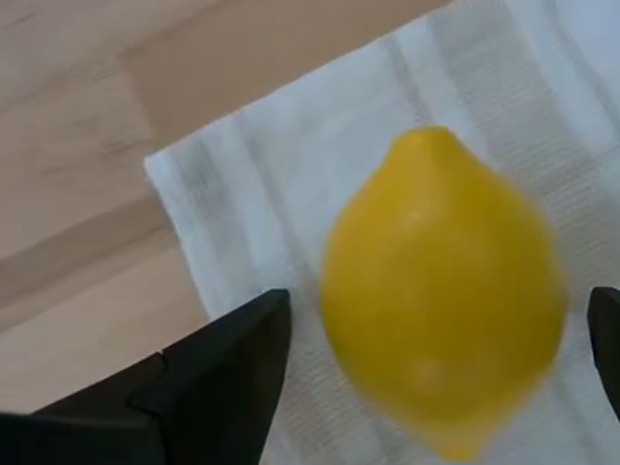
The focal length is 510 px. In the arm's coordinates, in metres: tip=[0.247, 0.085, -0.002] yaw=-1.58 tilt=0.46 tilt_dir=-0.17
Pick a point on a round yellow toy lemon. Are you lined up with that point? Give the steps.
Round yellow toy lemon: at (444, 295)
Spot straight below the gripper: (427, 311)
Gap right in the picture: about -0.003 m
Gap up in the picture: about 0.004 m
Picture right, in the arm's axes = (cos(yaw), sin(yaw)) = (cos(-1.58), sin(-1.58)) = (-0.009, -1.000)
Picture up, in the arm's axes = (-sin(yaw), cos(yaw)) = (1.000, -0.009)
Move = gap right * picture right + gap up * picture up = -0.003 * (-0.009, -1.000) + 0.004 * (1.000, -0.009) = (0.004, 0.003) m
Goal = tip + move = (0.247, 0.085) + (0.004, 0.003) = (0.251, 0.088) m
Length of the move = sqrt(0.004^2 + 0.003^2) = 0.005 m
Lined up (within 0.02 m)? 0.005 < 0.02, so yes
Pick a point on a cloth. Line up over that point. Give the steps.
Cloth: at (601, 70)
Spot straight below the gripper: (427, 311)
Gap right in the picture: about 0.042 m
Gap up in the picture: about 0.055 m
Picture right, in the arm's axes = (cos(yaw), sin(yaw)) = (cos(-1.58), sin(-1.58)) = (-0.009, -1.000)
Picture up, in the arm's axes = (-sin(yaw), cos(yaw)) = (1.000, -0.009)
Move = gap right * picture right + gap up * picture up = 0.042 * (-0.009, -1.000) + 0.055 * (1.000, -0.009) = (0.055, -0.042) m
Goal = tip + move = (0.247, 0.085) + (0.055, -0.042) = (0.302, 0.043) m
Length of the move = sqrt(0.055^2 + (-0.042)^2) = 0.069 m
Lined up before moving (within 0.02 m)? 0.069 >= 0.02, so no
